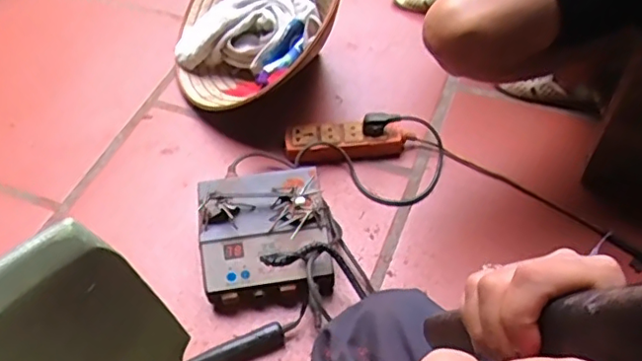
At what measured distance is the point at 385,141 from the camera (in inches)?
36.63

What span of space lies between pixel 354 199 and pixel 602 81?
0.41m

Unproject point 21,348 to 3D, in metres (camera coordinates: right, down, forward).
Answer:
(-0.163, 0.091, 0.319)

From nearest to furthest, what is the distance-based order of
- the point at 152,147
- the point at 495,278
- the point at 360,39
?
the point at 495,278, the point at 152,147, the point at 360,39

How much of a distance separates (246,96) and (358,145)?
211mm

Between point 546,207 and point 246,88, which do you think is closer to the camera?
point 546,207

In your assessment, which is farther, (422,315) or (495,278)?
(422,315)

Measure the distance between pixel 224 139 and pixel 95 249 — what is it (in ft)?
2.17

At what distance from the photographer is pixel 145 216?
0.91 metres

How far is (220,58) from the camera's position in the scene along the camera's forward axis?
3.416 ft

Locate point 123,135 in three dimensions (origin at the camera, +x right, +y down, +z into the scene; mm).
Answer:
(-331, -76, 990)

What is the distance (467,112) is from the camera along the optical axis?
3.405 ft

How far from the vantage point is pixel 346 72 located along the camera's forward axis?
3.492 ft

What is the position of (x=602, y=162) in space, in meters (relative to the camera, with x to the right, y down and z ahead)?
(0.398, -0.026, 0.831)

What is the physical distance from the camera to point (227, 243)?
78.7 centimetres

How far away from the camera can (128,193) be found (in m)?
0.93

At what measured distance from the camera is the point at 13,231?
0.90 meters

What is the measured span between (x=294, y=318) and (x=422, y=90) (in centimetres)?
47.3

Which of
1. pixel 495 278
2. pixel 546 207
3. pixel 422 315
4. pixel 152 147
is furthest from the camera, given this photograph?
pixel 152 147

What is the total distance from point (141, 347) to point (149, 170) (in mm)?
594

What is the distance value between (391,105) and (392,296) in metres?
0.54

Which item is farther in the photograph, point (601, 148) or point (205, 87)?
point (205, 87)

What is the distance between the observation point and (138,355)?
1.289 ft
